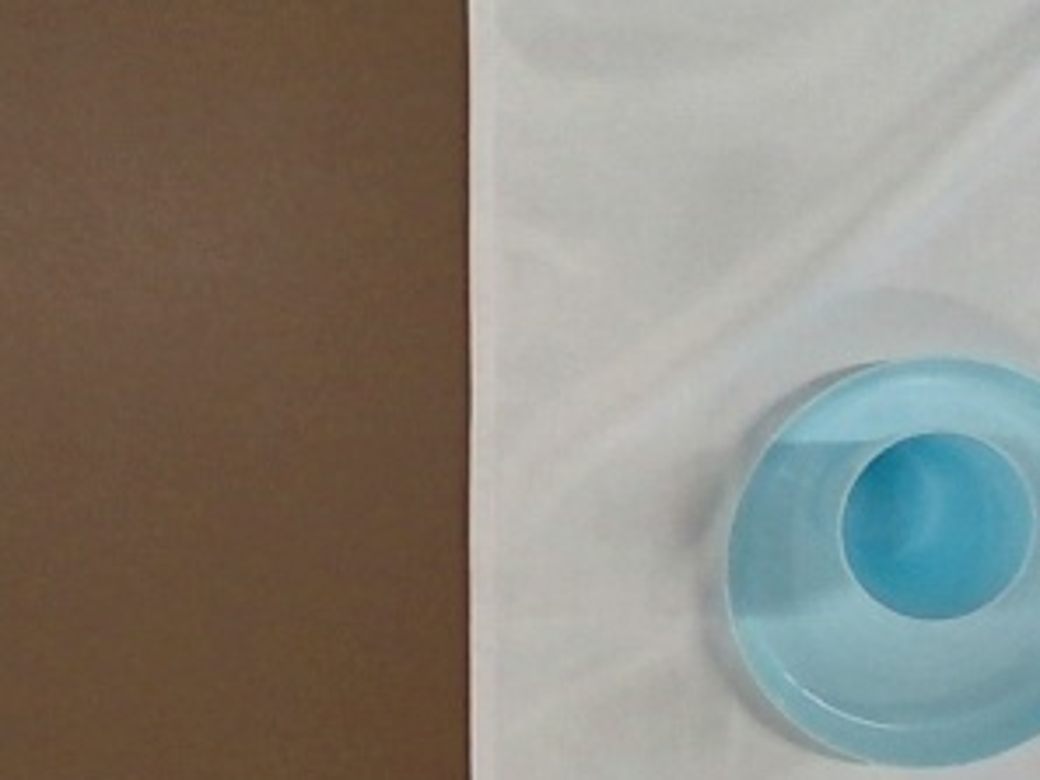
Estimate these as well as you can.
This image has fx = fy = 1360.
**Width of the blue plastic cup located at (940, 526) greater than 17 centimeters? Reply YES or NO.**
NO

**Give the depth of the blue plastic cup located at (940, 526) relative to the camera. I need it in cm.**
I'd say 59.0 centimeters.

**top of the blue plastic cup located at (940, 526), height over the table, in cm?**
Its top is 5.5 centimeters up.

